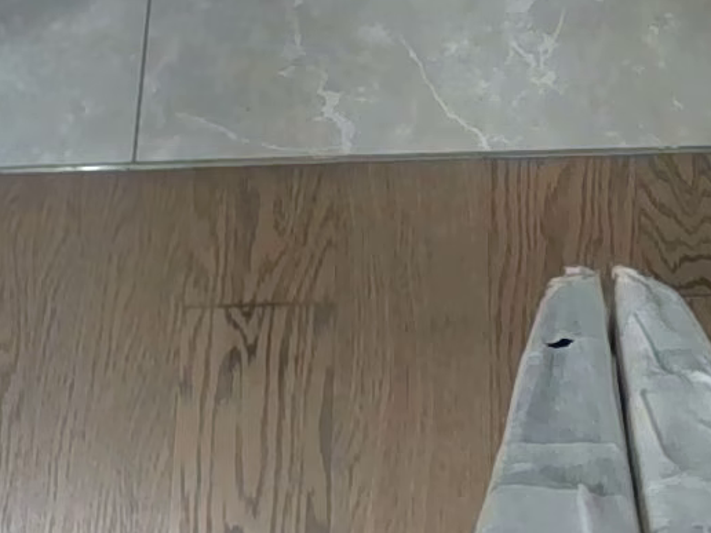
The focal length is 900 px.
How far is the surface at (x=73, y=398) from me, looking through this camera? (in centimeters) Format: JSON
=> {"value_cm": 78.8}
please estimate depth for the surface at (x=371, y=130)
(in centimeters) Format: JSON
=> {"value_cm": 81.8}
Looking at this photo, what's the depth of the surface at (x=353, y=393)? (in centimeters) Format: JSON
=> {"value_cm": 74.4}
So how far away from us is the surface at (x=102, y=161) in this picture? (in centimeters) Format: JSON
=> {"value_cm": 85.5}
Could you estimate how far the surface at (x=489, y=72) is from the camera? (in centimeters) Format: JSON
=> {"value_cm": 81.6}
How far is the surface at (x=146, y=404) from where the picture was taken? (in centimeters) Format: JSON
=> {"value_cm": 77.4}
